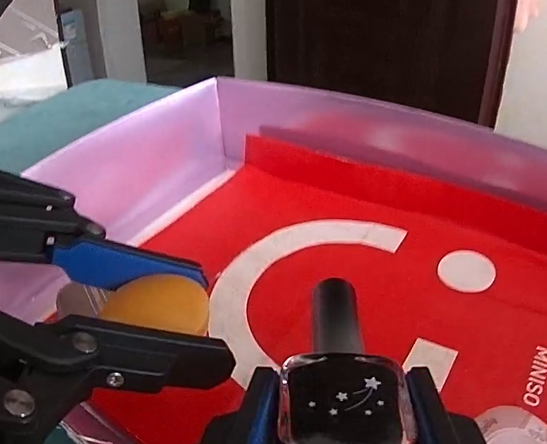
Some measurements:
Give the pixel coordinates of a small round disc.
(522, 440)

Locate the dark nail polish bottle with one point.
(346, 415)

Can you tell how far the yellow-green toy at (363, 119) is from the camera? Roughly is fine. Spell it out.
not in this picture

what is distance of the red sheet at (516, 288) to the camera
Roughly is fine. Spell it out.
twenty centimetres

